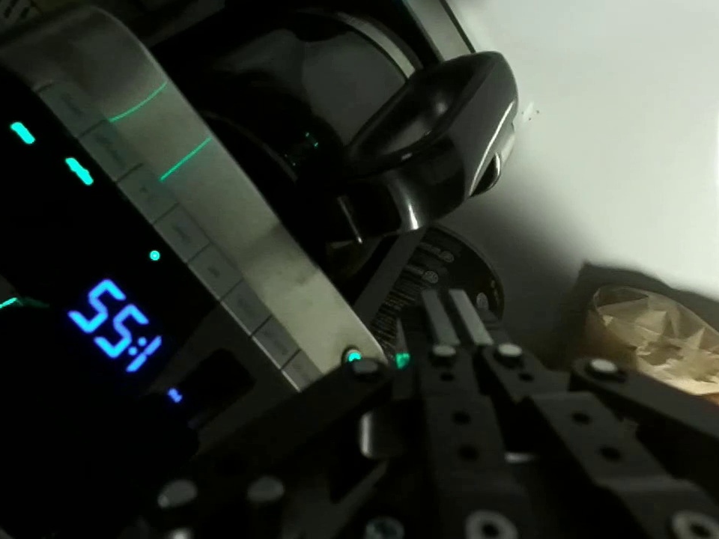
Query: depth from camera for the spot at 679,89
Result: 35.5 cm
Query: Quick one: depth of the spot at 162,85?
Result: 18.6 cm
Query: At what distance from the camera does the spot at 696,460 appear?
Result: 10.5 cm
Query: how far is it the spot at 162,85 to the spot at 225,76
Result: 8.8 cm
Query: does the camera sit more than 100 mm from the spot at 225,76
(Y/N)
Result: Y
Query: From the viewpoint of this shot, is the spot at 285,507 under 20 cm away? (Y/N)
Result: Y
